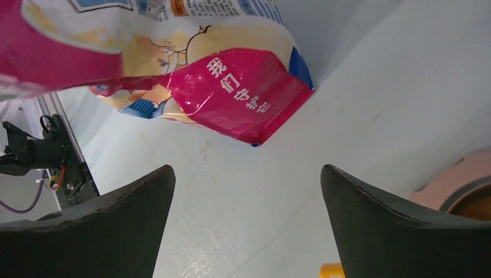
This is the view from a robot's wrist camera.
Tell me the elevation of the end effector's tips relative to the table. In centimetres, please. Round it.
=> 19 cm.
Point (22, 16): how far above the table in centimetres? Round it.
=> 27 cm.
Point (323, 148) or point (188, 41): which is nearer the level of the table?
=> Point (323, 148).
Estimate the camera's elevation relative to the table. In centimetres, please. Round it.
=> 32 cm.
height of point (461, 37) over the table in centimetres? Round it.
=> 0 cm.
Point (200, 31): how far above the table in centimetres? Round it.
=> 18 cm.
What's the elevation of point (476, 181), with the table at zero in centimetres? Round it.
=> 5 cm.
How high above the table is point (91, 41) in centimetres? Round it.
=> 24 cm.
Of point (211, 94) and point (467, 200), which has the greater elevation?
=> Point (211, 94).
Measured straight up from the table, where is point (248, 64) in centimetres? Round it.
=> 14 cm.
